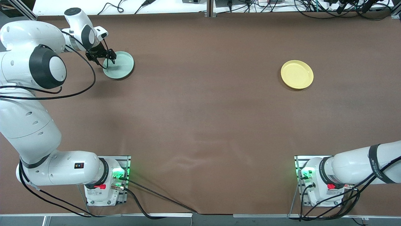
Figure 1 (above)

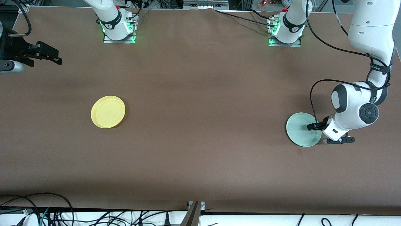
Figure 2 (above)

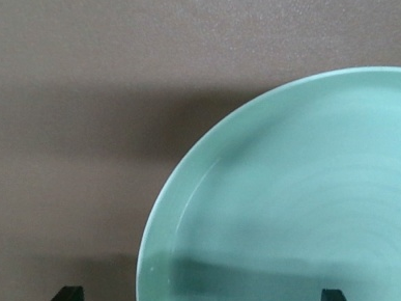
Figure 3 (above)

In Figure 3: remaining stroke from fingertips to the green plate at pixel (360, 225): 7 mm.
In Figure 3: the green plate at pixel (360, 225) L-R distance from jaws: 66 mm right.
